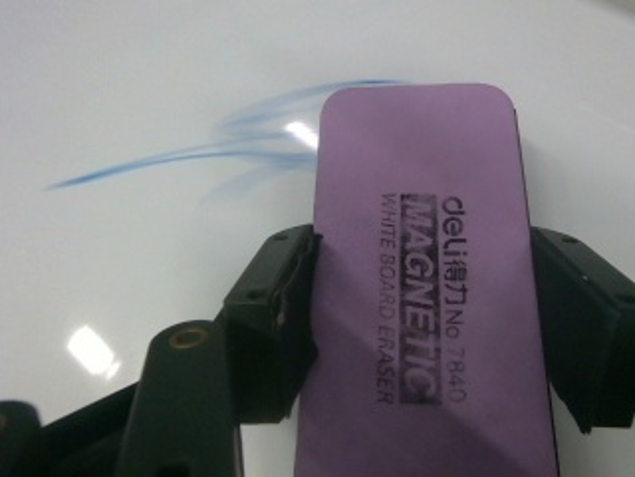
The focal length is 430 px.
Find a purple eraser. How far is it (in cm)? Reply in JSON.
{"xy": [425, 394], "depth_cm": 7.9}
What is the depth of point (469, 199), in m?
0.090
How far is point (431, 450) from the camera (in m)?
0.076
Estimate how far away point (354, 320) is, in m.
0.084
